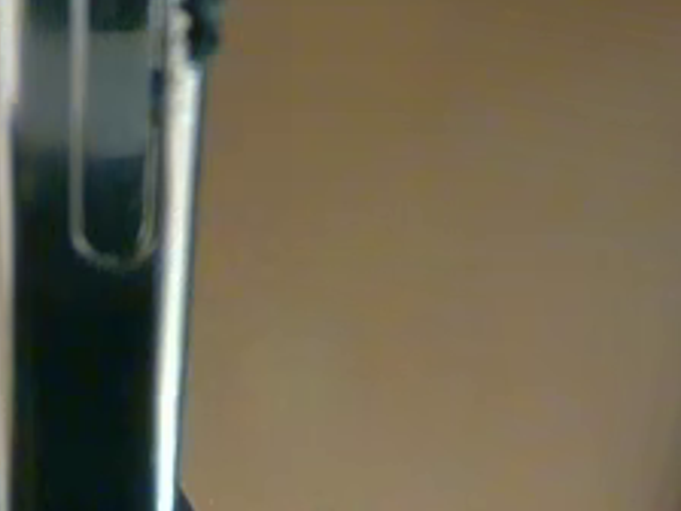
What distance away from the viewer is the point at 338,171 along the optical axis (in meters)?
0.987

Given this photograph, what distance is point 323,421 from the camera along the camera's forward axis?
3.320 ft

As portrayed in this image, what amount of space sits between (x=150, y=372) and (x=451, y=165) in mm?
958

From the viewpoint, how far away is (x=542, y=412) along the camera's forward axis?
1048 mm

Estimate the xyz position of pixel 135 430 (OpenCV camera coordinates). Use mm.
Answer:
(-13, 11, 61)

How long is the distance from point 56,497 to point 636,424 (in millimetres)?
1056

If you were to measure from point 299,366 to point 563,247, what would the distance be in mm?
280

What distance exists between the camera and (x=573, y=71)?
40.18 inches

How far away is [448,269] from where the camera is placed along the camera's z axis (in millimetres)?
1017

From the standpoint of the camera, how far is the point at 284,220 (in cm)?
98.2

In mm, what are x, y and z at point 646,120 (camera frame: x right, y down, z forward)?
(285, -134, 1038)

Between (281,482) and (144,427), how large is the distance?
0.975m

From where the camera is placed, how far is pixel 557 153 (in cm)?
102.5

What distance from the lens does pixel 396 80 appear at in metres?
0.989

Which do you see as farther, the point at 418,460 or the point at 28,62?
the point at 418,460

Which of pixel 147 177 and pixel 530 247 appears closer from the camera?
pixel 147 177

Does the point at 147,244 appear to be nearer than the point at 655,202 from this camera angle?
Yes

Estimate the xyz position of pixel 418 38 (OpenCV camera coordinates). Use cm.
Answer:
(7.1, -21.2, 98.9)

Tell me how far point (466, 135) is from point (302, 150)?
15.9 cm

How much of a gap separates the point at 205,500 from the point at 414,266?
1.017 ft

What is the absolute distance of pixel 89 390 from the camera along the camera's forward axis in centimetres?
5.9
